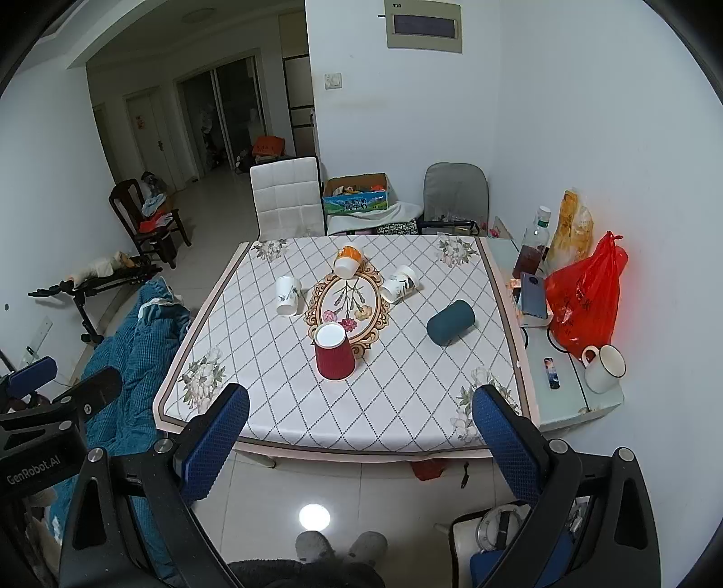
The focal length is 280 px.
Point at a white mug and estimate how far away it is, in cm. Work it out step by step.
Position in the image: (287, 284)
Edges: (288, 275), (288, 316)
Span in pixels = 316 - 275 = 41 px
True span ~ 10.4 cm
Distance from the camera = focal length * true span / span in pixels = 280 * 10.4 / 41 = 71.0 cm
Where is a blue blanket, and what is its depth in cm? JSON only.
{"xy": [141, 350], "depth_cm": 87.1}
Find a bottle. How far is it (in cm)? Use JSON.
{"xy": [536, 239], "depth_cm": 64.4}
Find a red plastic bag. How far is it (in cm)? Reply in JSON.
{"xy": [583, 292], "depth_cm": 49.3}
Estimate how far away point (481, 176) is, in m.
1.337
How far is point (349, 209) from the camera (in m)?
1.399
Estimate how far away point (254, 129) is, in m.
3.549
